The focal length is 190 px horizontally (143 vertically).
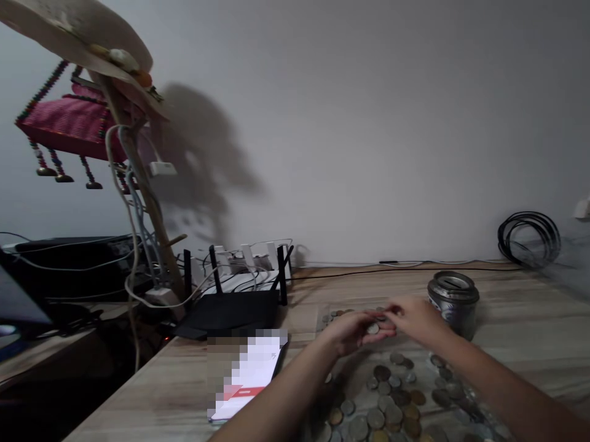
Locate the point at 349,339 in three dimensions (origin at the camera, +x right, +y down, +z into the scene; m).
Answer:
(0.092, 0.265, 0.316)

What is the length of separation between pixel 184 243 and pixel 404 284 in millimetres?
829

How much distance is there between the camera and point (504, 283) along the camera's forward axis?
1.590ft

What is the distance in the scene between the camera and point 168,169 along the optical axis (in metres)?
0.649

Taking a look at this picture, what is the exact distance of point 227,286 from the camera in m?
0.660

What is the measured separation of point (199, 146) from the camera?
2.313 feet

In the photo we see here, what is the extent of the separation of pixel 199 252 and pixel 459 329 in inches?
35.00

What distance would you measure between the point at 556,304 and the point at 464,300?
354 millimetres

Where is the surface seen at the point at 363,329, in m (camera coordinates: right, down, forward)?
(0.126, 0.265, 0.339)

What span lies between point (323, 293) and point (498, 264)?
67.7 centimetres

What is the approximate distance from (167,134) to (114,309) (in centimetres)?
70.8

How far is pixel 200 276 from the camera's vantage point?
0.675 meters

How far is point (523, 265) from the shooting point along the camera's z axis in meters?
0.526

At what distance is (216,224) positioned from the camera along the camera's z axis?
2.714 feet

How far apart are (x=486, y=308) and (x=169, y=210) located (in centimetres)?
106.3

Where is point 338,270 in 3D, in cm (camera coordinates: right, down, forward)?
(16.9, 25.1, 71.9)

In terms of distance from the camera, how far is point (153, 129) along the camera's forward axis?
706 mm

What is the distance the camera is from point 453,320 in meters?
0.316
